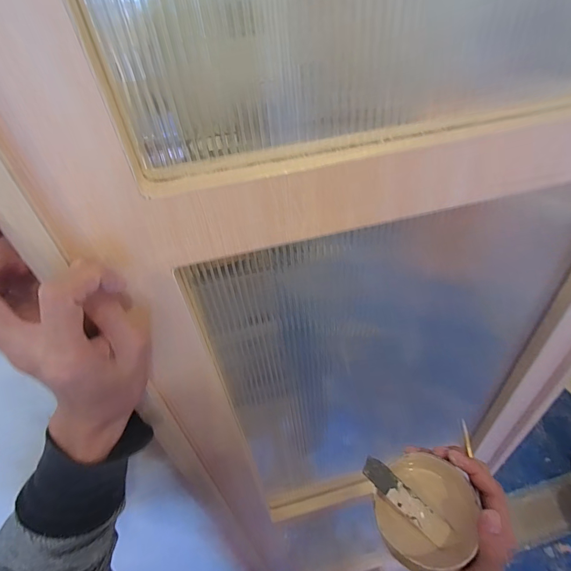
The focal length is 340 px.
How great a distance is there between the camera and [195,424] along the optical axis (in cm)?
36.1

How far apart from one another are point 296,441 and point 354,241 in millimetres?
930

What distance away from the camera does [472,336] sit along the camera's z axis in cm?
125.7

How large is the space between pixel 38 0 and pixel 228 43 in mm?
934

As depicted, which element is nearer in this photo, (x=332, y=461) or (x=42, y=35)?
(x=42, y=35)

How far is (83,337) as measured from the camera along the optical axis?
0.623 feet

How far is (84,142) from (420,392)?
1.499m

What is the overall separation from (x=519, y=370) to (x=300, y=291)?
1102mm

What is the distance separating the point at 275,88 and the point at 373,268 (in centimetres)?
74.1

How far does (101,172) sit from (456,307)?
130.5cm

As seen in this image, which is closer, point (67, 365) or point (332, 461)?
point (67, 365)

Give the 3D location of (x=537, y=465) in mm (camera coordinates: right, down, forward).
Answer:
(1123, 804, 1532)

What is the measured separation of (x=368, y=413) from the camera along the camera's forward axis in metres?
1.542

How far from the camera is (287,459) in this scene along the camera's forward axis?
1518mm

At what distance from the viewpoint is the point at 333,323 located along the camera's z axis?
1.581 m

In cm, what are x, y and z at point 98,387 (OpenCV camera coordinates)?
(-11.6, 6.4, 21.4)

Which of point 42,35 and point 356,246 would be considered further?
point 356,246

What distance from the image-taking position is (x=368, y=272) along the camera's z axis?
55.09 inches

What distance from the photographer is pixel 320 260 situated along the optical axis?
1438 millimetres

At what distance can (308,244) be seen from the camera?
134.1cm

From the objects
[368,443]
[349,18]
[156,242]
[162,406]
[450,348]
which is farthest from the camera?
[368,443]

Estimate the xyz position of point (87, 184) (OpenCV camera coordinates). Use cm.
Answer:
(-11.1, -5.7, 19.2)

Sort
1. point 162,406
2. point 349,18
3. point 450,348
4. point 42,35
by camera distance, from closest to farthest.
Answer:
point 42,35, point 162,406, point 349,18, point 450,348
